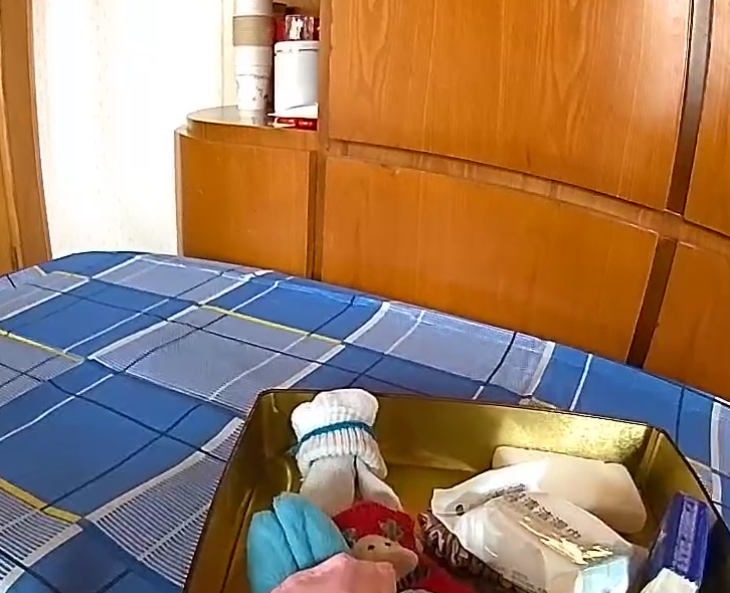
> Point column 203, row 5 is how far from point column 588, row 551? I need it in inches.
53.8
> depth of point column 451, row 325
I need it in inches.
24.5
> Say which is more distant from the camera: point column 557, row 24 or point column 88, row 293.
point column 88, row 293
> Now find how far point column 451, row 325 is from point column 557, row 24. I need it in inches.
12.9
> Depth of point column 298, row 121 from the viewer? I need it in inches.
29.9
